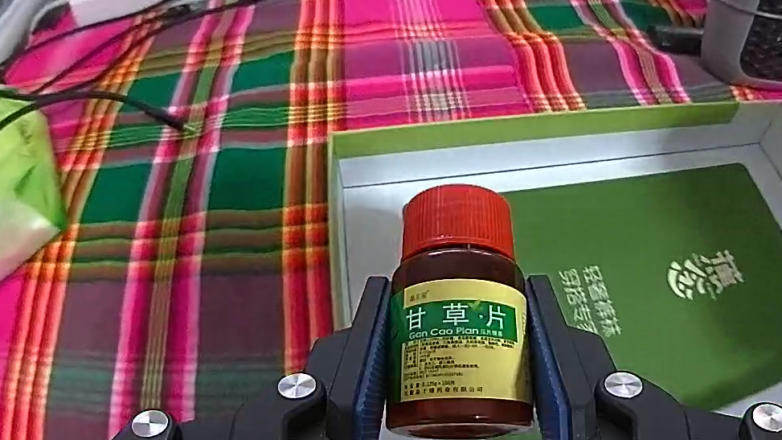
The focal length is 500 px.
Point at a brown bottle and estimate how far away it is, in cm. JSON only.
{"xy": [456, 322], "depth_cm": 9.3}
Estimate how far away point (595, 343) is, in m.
0.091
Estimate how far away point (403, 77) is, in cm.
26.9
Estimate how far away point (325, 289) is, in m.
0.184
